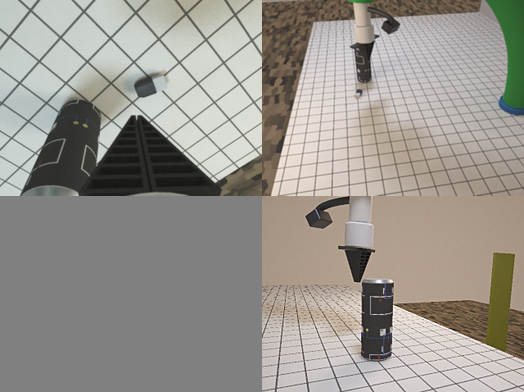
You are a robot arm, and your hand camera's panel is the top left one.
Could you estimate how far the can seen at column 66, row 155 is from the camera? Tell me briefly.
Looks like 16.8 cm.

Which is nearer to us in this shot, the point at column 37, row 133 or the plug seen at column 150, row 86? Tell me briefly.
Pretty sure it's the plug seen at column 150, row 86.

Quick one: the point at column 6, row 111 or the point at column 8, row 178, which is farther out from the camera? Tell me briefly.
It's the point at column 8, row 178.

